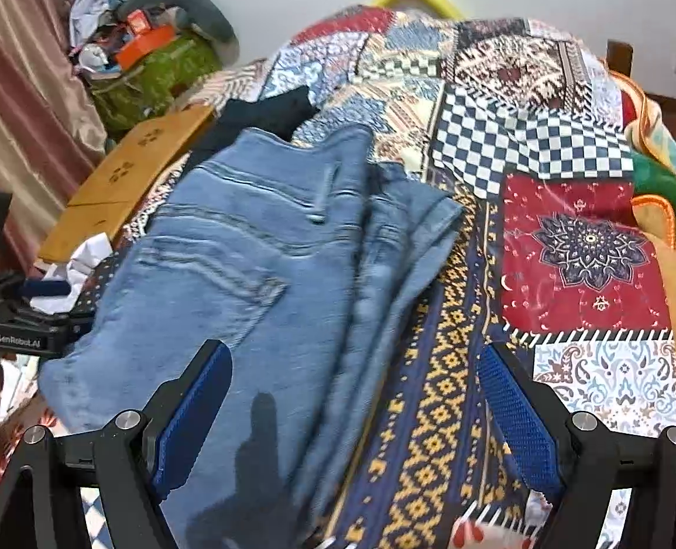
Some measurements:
Prompt: Guess how far point (71, 196) is from the lens. Answer in a sentence.
Response: Seen from the camera, point (71, 196) lies at a depth of 1.374 metres.

Prompt: Verify: point (641, 237) has smaller depth from the camera than point (398, 472).
Response: No

Prompt: Camera-to-point (73, 251) range? Answer in a sentence.
Response: Seen from the camera, point (73, 251) lies at a depth of 0.612 metres.

Prompt: Find the distance between point (641, 237) and point (398, 472). Answer in a sentence.
Response: The distance separating point (641, 237) and point (398, 472) is roughly 0.305 metres.

Prompt: Looking at this photo, is point (357, 441) or point (557, 215) farther from where the picture was taken? Answer in a sentence.
Response: Between point (357, 441) and point (557, 215), the more distant from the lens is point (557, 215).

Prompt: distance from point (357, 441) to point (233, 72)? Answer in a sentence.
Response: The distance separating point (357, 441) and point (233, 72) is roughly 1.171 metres.

Prompt: Roughly how far is point (73, 251) from point (71, 196) in the actual scene? Answer in a sentence.
Response: The distance from point (73, 251) to point (71, 196) is 1.106 metres.

Prompt: What distance is point (233, 72) from the camera at? Answer in a sentence.
Response: The distance from the camera to point (233, 72) is 1.009 metres.

